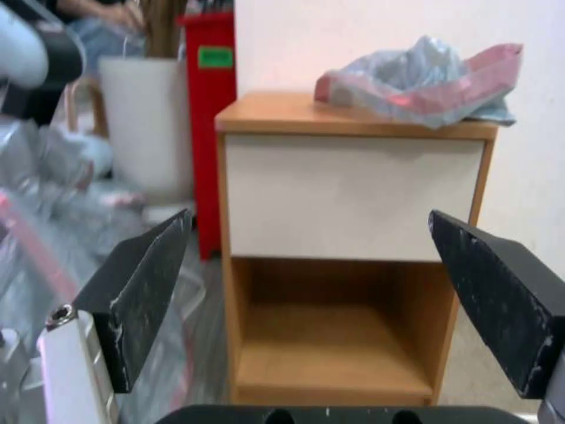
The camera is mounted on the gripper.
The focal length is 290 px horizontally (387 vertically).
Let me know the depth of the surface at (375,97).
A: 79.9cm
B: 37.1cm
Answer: B
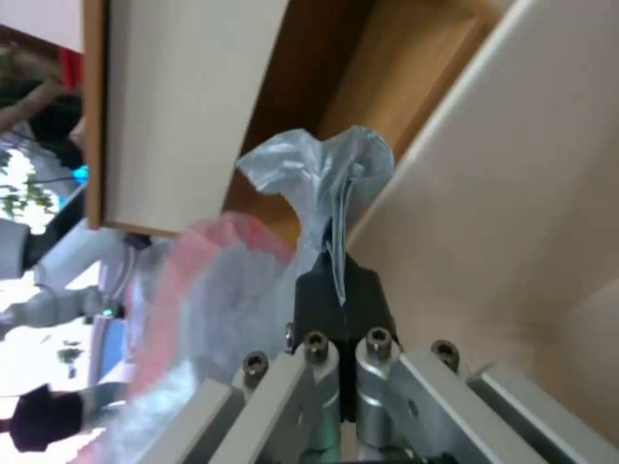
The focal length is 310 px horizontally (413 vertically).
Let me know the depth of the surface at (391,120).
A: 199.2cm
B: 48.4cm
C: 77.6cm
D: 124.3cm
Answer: B
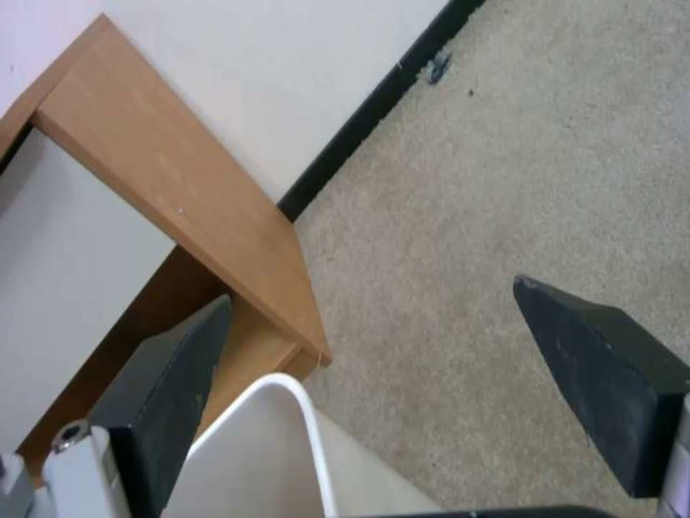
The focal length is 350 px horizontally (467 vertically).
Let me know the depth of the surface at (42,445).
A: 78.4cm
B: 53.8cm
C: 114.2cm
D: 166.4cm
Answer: B
